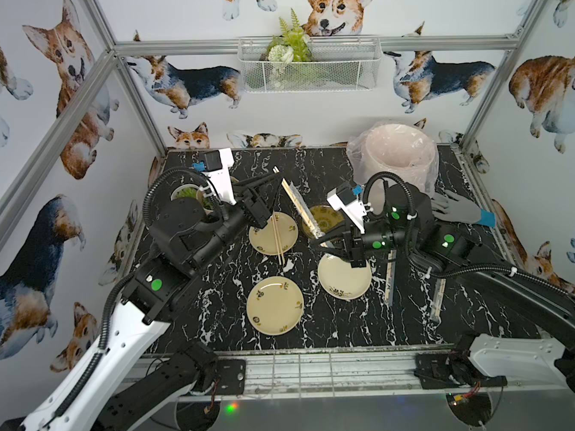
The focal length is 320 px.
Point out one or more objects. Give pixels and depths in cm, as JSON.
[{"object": "cream plate", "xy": [274, 302], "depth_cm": 85.7}]
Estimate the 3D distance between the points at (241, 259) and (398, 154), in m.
0.576
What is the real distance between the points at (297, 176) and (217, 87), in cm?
41.4
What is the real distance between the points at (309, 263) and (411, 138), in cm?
48.0
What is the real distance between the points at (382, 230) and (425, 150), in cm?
41.6
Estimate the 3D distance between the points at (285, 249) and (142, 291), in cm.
55.1
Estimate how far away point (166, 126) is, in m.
1.189
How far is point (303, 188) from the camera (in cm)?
112.3
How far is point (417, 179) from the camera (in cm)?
83.4
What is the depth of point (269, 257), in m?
0.954
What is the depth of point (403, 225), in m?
0.548
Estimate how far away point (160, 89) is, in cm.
107.7
